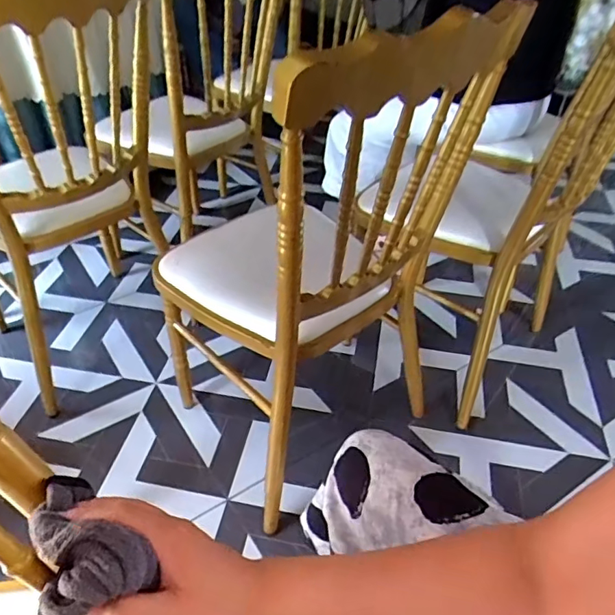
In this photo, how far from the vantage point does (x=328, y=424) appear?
4.185 feet

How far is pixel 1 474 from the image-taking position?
36.5cm

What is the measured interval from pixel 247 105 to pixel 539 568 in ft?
4.435

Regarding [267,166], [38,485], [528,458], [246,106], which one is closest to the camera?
[38,485]

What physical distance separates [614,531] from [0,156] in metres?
1.820

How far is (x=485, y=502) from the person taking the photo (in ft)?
1.829

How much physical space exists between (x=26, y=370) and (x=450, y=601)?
132.2 cm

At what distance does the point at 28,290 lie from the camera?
1.127m

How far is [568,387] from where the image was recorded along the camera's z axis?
55.48 inches

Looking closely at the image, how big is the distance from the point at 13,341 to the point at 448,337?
1244 mm

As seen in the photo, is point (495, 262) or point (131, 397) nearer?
point (495, 262)

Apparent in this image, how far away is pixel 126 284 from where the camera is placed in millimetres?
1613

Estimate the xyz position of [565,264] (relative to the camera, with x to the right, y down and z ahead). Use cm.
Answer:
(87.6, -14.3, 180.0)

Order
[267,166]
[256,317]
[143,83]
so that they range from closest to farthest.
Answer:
1. [256,317]
2. [143,83]
3. [267,166]

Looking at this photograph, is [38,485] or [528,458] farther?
[528,458]

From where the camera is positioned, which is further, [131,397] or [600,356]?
[600,356]

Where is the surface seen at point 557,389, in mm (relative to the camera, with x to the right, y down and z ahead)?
(663, 220, 1398)

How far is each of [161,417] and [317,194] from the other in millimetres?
1141

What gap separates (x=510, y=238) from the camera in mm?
1022

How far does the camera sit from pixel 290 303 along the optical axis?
0.755 meters

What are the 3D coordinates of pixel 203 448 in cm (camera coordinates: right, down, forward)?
(-24.2, 32.9, 119.8)

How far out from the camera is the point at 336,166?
5.179 feet

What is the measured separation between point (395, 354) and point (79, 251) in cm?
116.4
